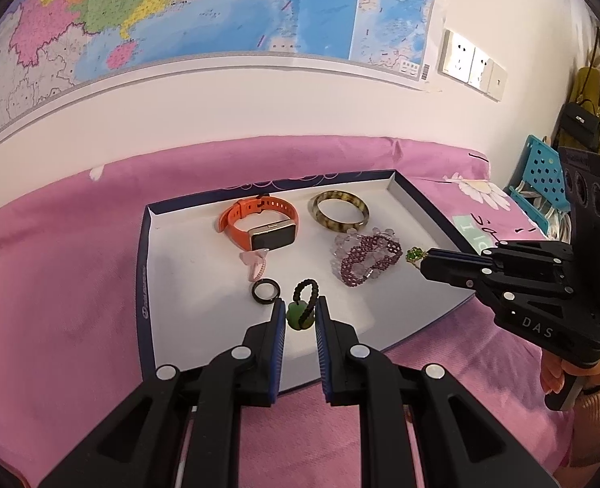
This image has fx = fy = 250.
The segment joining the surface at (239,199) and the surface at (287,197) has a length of 2 in.
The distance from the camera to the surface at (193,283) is 7 in.
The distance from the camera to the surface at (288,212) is 9 in.
